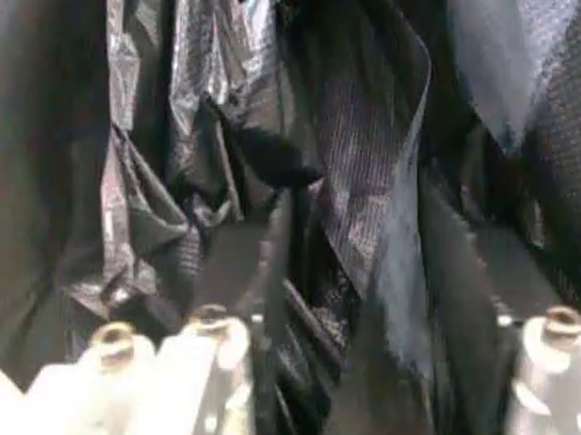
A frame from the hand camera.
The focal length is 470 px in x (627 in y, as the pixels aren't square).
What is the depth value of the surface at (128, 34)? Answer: 0.134 meters
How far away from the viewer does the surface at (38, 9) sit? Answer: 0.135 meters
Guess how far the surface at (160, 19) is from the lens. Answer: 0.136 meters
